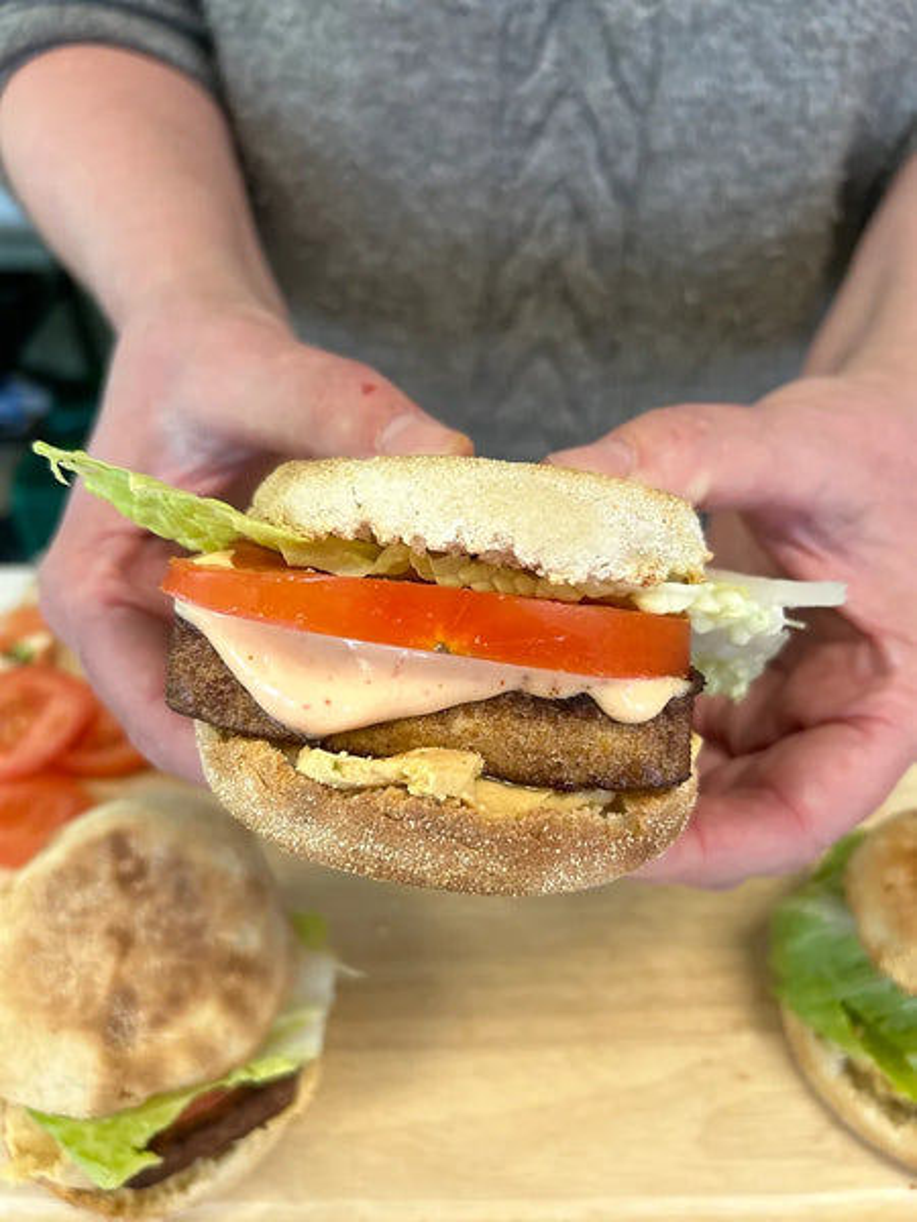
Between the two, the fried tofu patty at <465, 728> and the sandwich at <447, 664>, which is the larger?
sandwich
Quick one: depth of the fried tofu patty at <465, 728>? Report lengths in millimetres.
280
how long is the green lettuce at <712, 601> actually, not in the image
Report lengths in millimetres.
159
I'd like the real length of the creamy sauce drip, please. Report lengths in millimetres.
94
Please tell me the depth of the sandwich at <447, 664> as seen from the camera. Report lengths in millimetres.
276
